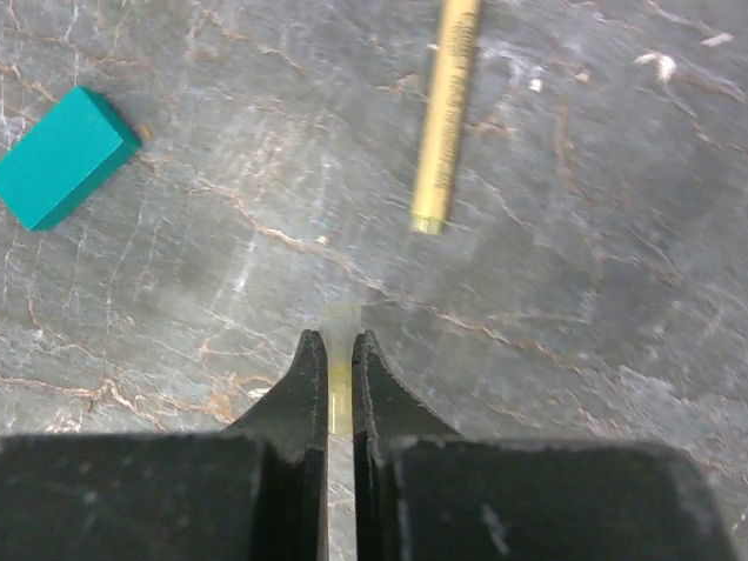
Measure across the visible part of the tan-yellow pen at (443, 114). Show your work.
Physical span: about 1.2 cm
Edges: (426, 112), (463, 118)
Apparent span = sqrt((463 - 426)^2 + (118 - 112)^2) = 37 px
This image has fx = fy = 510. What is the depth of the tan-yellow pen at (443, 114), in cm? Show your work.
Distance from the camera = focal length * physical span / apparent span = 510 * 1.2 / 37 = 16.5 cm
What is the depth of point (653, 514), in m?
0.032
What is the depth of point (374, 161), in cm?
17.9
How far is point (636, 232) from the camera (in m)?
0.176
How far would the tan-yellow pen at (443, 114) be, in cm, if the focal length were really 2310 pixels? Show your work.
Distance from the camera = focal length * physical span / apparent span = 2310 * 1.2 / 37 = 74.9 cm
